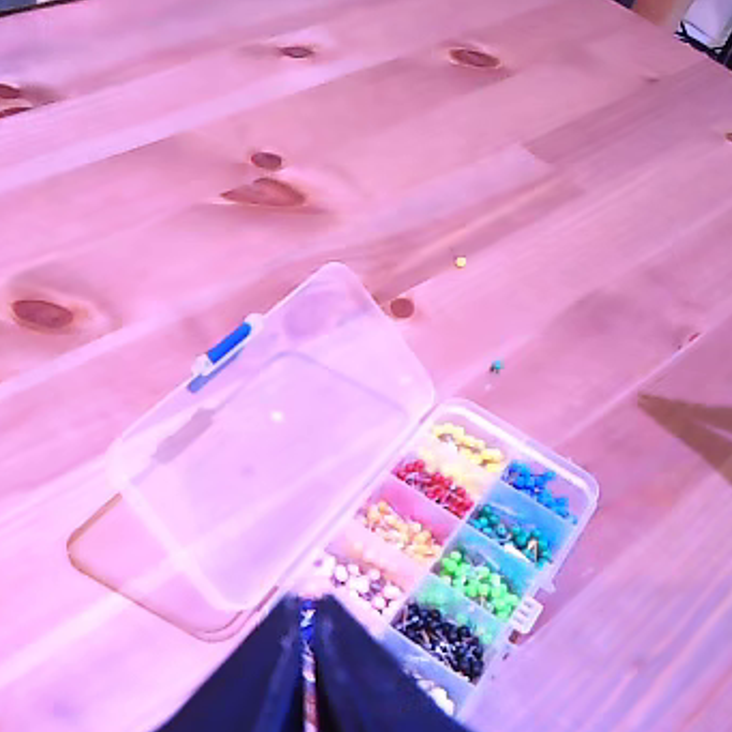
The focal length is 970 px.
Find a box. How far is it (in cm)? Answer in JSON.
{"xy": [305, 423], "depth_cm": 36.3}
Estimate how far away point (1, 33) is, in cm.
50.3
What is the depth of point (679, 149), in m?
0.544
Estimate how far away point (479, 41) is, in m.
0.588
